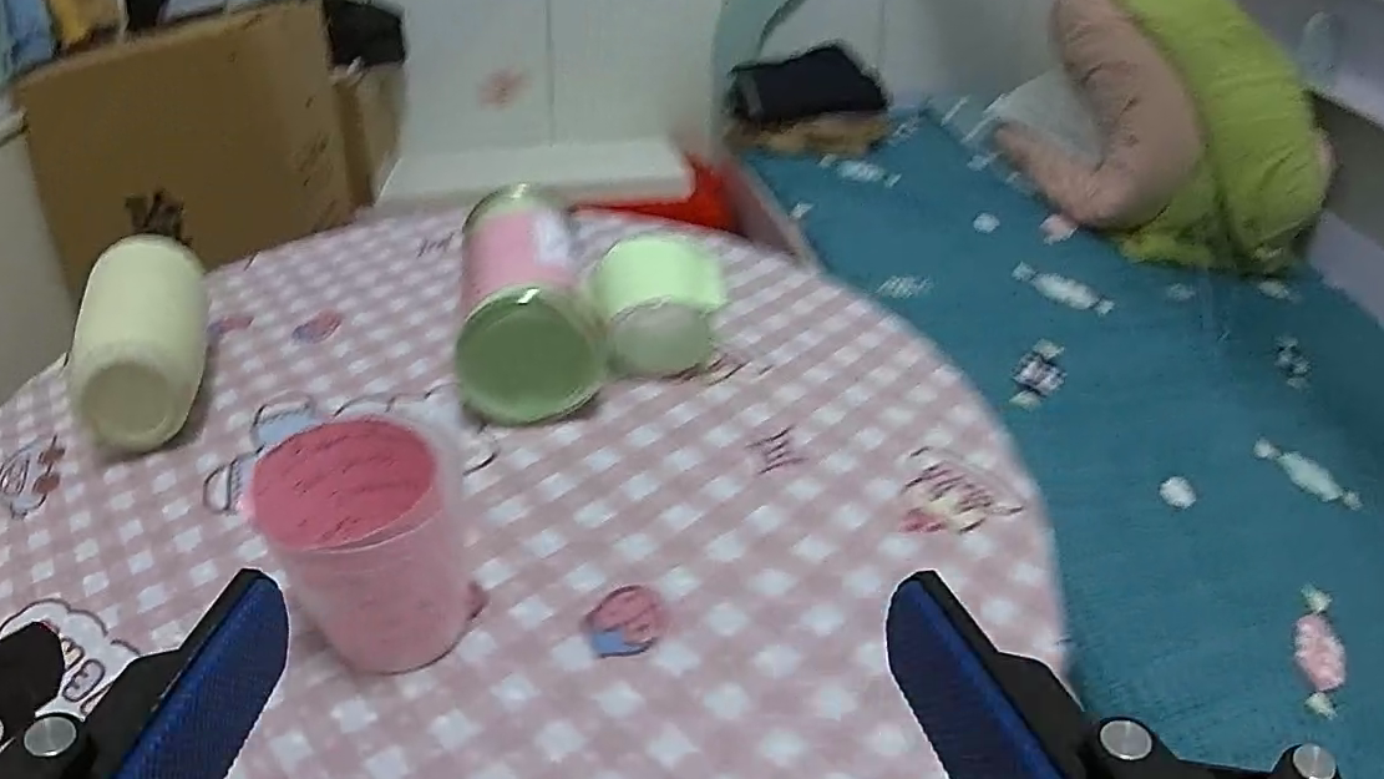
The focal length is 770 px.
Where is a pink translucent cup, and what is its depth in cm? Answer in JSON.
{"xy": [368, 541], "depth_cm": 20.5}
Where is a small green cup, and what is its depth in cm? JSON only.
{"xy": [654, 308], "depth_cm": 35.4}
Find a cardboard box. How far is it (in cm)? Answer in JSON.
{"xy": [197, 124], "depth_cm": 96.2}
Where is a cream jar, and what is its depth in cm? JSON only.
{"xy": [137, 342], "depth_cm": 31.8}
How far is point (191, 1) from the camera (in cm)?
140.9
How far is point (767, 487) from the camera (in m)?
0.310
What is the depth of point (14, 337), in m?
0.943
